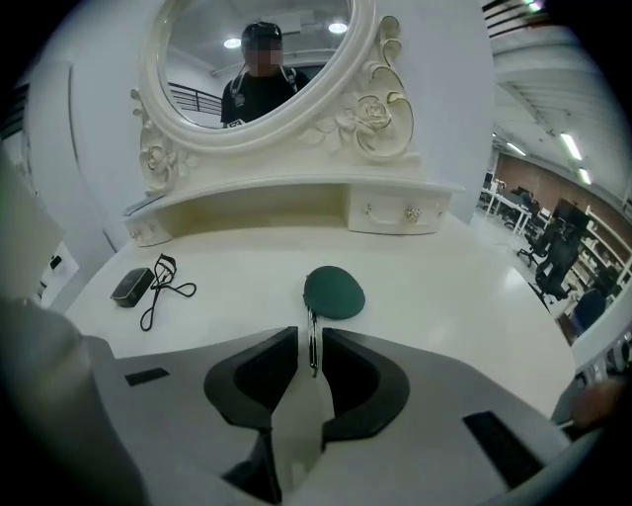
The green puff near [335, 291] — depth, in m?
0.125 meters

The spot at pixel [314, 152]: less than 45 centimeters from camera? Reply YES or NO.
YES

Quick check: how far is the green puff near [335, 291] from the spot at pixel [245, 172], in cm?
30.3 centimeters

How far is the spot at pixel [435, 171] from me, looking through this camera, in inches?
10.0 inches

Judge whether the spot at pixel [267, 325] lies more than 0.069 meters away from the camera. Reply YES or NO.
YES

